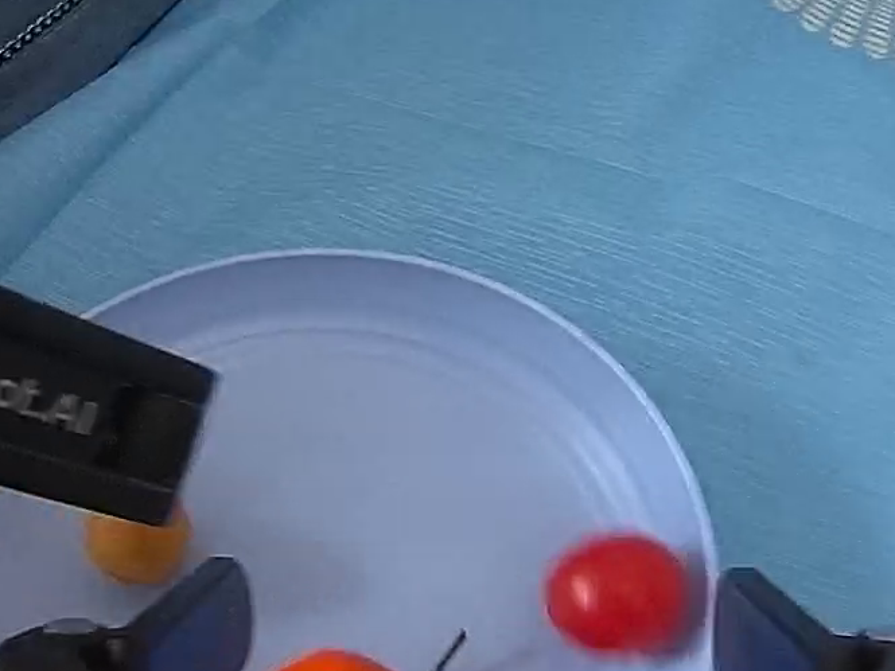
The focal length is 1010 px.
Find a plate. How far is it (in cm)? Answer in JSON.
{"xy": [416, 436], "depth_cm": 26.3}
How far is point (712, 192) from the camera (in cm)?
33.3
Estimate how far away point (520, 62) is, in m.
0.38
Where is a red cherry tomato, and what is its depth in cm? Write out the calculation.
Position in the image: (618, 593)
Opposite edges: (545, 593), (687, 593)
Apparent size = 687 − 545 = 142 px
True size ≈ 3.1 cm
Distance = focal length × true size / apparent size = 1010 × 3.1 / 142 = 22.0 cm
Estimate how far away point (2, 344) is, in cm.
10.7
